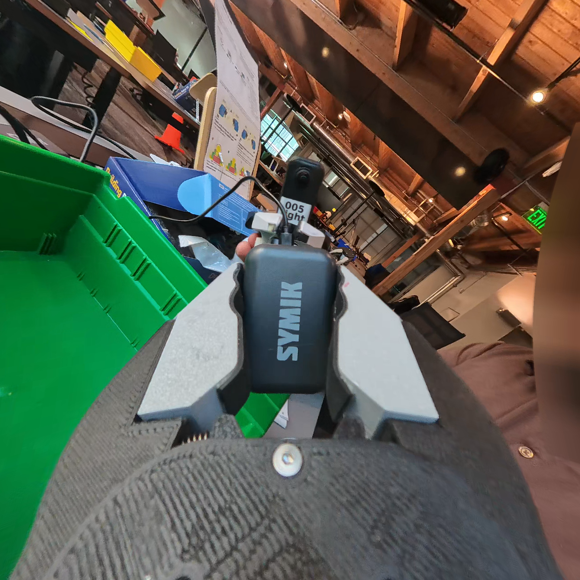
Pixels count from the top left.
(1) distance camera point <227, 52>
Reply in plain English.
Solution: The distance between the lens and point <227, 52> is 0.615 m.
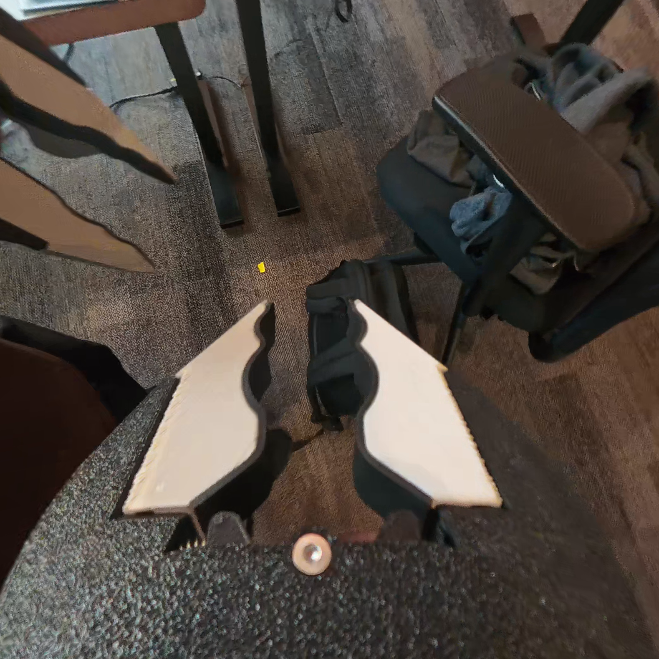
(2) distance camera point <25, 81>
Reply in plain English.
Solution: The distance between the lens and point <25, 81> is 0.155 m.
